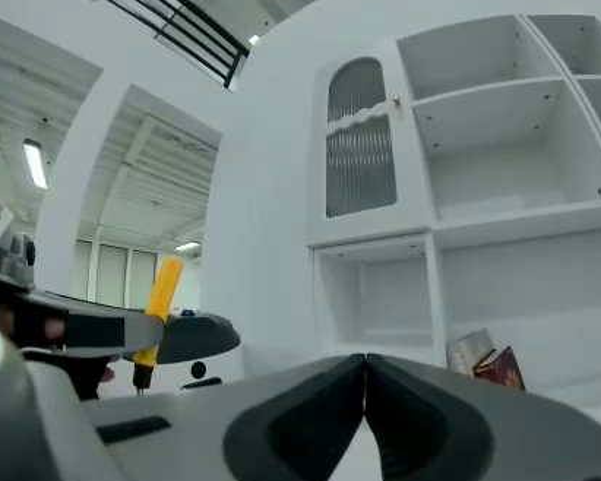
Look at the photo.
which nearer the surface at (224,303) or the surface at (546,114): The surface at (546,114).
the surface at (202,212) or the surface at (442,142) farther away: The surface at (202,212).
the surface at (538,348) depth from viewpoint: 324 millimeters.
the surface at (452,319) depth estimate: 505 millimeters.
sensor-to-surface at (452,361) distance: 364 millimeters.
